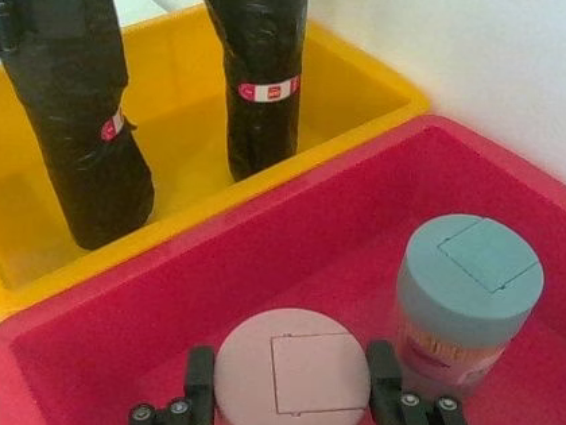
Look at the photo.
Range to the point at (173, 286)? No need to be exact. Its depth is about 0.22 metres.
Check: the pink-lidded jar @ (285, 374) nearer than 0.27 metres to camera? Write 1 for yes and 0 for no. 1
Can you tell how far the point at (460, 265) is from the camera? No need to be exact. Roughly 0.19 metres from the viewpoint.
How far off is the point at (18, 7) from whoever took this picture? No need to be exact. Its depth is about 0.19 metres.
If I'm looking through this camera, how far away is the point at (152, 400)? No need to be exact. About 0.24 metres.
What is the distance between the camera and the point at (272, 284)? No need to be exact. 0.27 metres, roughly.
camera to the point at (186, 339) distance pls
No need to be exact. 0.25 metres, roughly.
At what distance from the camera does the point at (508, 320) appear? No need to be exact. Depth: 0.18 metres.
